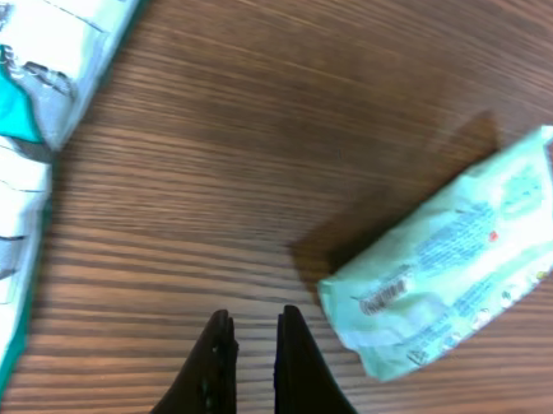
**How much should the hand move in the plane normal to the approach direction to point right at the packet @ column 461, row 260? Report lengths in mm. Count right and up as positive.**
+93, -39

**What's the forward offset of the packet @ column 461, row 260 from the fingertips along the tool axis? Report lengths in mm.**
81

